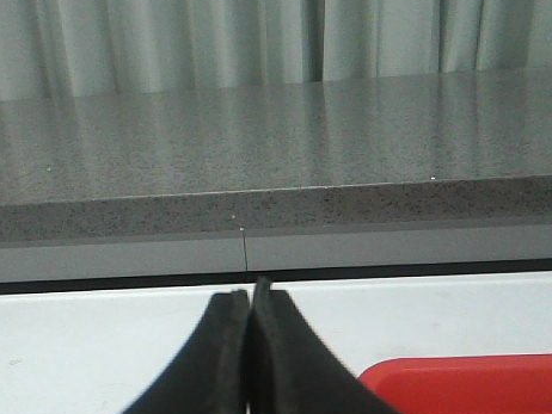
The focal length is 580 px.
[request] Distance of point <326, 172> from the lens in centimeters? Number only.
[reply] 58.0
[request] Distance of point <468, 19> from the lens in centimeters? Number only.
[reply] 107.7
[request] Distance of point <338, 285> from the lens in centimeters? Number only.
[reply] 56.3
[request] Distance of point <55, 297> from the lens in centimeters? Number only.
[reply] 56.9
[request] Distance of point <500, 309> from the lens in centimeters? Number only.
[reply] 50.8
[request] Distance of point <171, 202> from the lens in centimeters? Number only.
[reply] 54.6
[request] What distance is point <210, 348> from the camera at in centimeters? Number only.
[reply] 9.3
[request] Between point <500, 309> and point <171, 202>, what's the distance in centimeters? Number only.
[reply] 30.3
